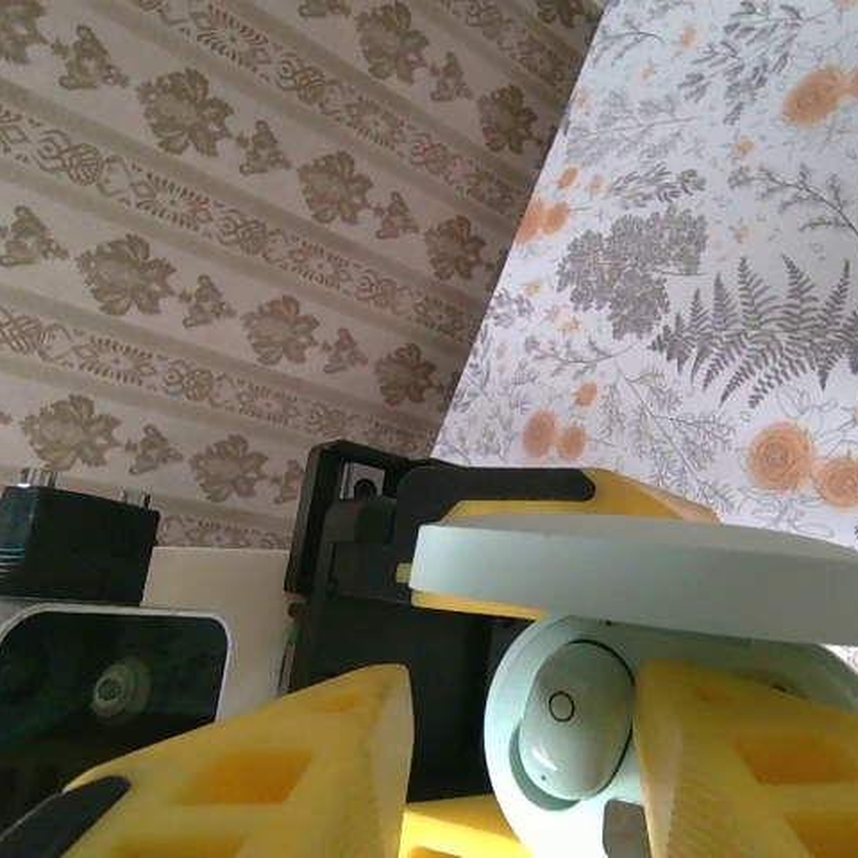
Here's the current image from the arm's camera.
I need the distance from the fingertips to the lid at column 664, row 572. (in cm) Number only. 3.7
